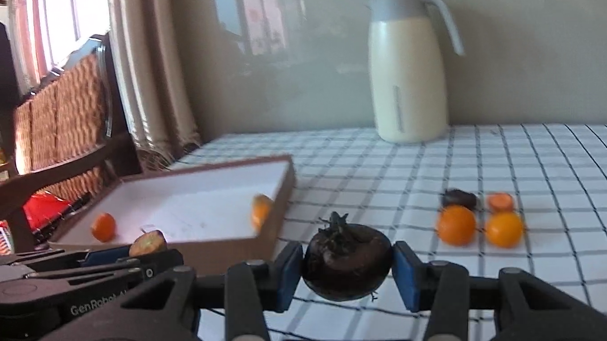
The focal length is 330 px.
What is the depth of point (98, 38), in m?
0.791
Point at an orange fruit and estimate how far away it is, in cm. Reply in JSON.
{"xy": [503, 228], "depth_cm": 27.5}
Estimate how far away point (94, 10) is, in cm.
100.3
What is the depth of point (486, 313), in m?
0.217
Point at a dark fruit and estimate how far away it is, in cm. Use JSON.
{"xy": [347, 262], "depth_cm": 12.4}
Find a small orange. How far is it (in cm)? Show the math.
Position in the image: (456, 226)
Opposite edges: (450, 244), (463, 206)
Size in the image = √((463 - 450)² + (244 - 206)²) = 40 px
Actual size ≈ 3.7 cm
Depth = focal length × actual size / size in the image = 330 × 3.7 / 40 = 30.5 cm
